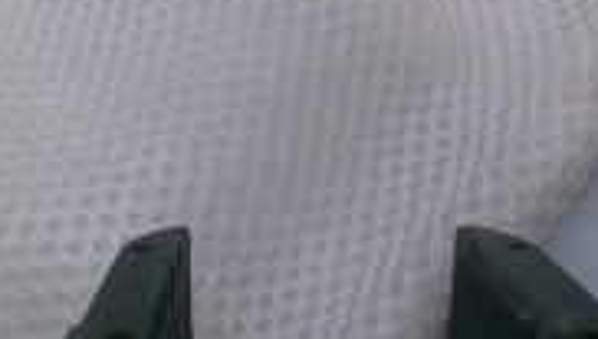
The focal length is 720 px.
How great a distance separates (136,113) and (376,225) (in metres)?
0.050

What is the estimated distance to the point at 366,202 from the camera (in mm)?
124

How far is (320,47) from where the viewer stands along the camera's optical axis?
0.141 meters

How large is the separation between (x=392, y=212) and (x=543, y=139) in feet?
0.105

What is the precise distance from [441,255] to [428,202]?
0.012 metres

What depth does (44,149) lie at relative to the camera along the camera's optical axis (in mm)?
128

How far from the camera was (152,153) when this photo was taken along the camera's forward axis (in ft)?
0.421

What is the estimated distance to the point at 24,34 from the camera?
0.501 feet

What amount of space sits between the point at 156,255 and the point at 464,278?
41 millimetres

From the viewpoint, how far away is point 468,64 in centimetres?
14.9

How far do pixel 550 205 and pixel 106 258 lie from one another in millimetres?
76

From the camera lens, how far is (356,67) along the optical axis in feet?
0.458

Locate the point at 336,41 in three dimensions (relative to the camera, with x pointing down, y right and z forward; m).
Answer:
(-0.025, 0.007, 0.142)

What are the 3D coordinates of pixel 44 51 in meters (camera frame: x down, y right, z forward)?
(-0.025, -0.053, 0.149)

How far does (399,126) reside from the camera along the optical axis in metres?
0.135

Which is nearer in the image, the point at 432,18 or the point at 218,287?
the point at 218,287

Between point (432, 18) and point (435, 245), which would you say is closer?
point (435, 245)

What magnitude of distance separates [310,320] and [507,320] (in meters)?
0.033

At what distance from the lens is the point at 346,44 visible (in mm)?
142

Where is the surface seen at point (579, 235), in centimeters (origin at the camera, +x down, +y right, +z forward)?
(1.3, 5.4, 14.1)

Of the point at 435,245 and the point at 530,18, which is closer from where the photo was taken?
the point at 435,245
